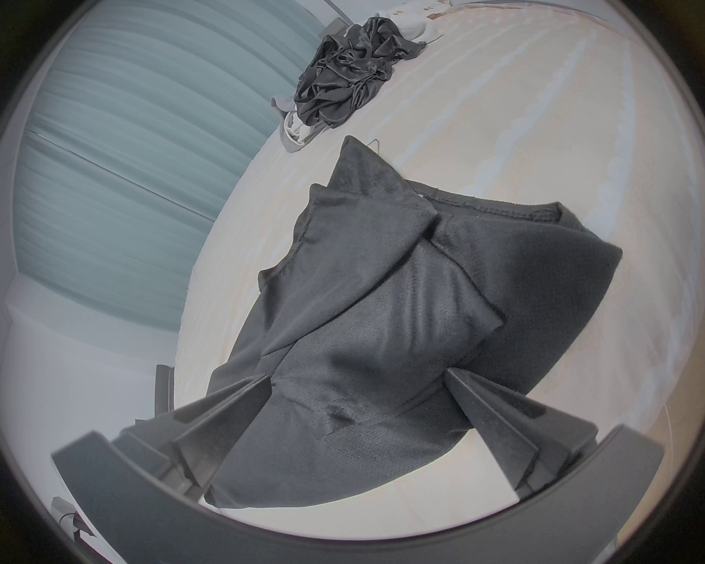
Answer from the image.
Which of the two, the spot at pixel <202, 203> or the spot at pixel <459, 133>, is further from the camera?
The spot at pixel <202, 203>.
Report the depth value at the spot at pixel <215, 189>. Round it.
120 cm.
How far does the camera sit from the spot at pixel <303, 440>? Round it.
11 cm.
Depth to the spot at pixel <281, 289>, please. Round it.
18 cm.
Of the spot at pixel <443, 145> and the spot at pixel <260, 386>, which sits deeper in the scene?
The spot at pixel <443, 145>.
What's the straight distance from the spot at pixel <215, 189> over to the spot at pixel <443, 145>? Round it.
168 cm.
